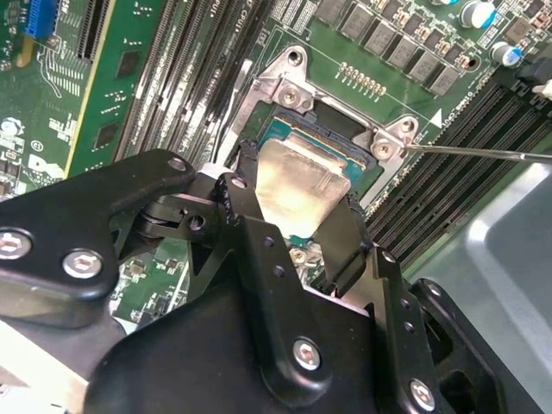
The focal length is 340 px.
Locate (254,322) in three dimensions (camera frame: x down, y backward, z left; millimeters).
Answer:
(23, -68, 4)

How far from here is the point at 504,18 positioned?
4.84 inches

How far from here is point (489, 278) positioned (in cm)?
15.6

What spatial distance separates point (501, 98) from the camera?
0.450 ft

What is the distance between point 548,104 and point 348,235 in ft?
0.30

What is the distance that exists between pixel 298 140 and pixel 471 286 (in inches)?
4.26

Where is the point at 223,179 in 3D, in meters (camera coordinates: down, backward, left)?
(-0.008, -0.111, 0.016)

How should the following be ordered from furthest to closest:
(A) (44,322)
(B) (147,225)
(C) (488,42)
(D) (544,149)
(D) (544,149) > (C) (488,42) > (B) (147,225) > (A) (44,322)

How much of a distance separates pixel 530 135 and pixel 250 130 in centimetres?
12.0

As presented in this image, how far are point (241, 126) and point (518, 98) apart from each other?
0.11 meters

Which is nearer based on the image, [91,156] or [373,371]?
[373,371]

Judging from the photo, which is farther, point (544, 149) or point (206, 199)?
point (544, 149)

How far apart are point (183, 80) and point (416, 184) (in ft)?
0.37

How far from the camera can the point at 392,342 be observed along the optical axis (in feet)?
0.25

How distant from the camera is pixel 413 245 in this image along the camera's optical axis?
0.18m

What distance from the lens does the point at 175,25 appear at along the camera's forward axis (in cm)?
12.3

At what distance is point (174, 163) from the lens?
104mm

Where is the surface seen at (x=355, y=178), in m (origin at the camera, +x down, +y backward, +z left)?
(-0.012, -0.153, -0.036)

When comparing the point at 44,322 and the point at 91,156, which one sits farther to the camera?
the point at 91,156

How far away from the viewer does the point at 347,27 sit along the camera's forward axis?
0.403 ft

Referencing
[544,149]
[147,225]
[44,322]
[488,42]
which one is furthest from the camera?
[544,149]

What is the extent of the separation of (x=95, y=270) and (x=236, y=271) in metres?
0.03

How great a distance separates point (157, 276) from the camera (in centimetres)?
19.8
